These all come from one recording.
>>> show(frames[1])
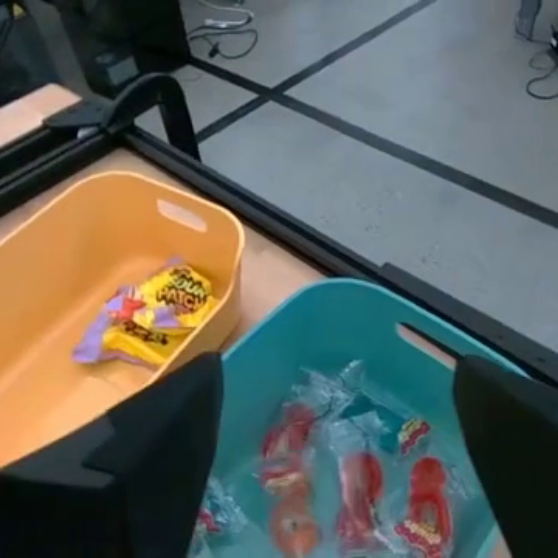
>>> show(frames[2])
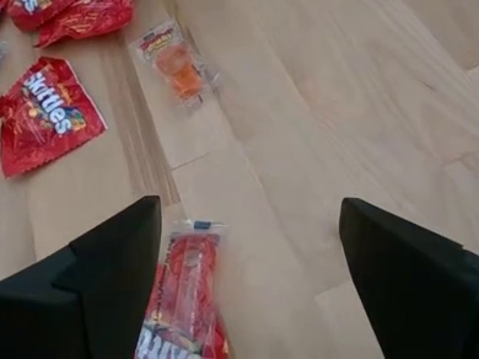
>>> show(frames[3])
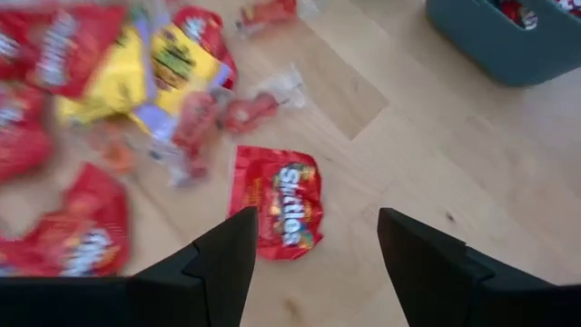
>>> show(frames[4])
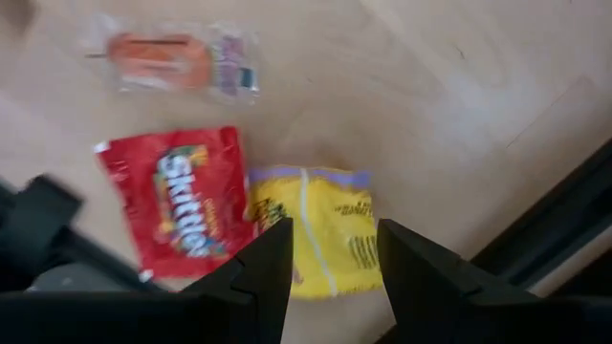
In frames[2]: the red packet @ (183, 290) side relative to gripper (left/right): left
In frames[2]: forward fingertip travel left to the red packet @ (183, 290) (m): 0.06
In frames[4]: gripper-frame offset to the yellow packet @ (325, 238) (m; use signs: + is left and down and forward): 0.00, 0.03, 0.03
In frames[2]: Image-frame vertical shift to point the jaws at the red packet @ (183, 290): down
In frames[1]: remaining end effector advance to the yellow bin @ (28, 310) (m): 0.22
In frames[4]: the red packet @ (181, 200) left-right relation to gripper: left
